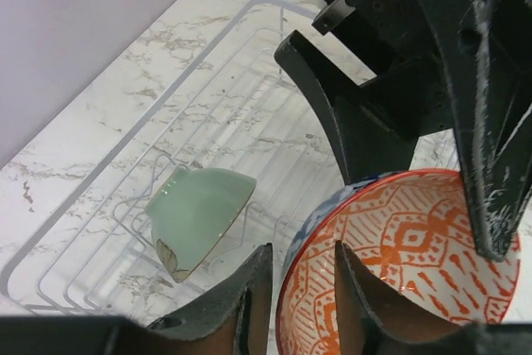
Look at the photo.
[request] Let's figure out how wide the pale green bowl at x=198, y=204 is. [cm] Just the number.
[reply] 9.2
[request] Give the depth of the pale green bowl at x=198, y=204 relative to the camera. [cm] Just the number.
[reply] 31.0
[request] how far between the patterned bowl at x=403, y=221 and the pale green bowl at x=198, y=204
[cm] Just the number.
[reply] 19.0
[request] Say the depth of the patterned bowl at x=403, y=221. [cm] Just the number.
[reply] 17.9
